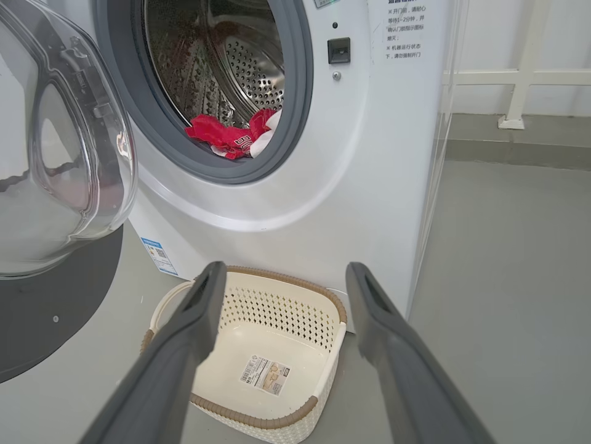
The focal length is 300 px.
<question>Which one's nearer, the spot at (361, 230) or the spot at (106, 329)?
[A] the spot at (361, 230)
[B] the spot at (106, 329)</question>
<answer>[A] the spot at (361, 230)</answer>
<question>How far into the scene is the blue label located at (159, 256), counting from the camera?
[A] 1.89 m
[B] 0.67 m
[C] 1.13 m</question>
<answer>[B] 0.67 m</answer>
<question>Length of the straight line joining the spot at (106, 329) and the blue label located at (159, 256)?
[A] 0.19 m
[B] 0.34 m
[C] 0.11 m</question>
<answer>[A] 0.19 m</answer>
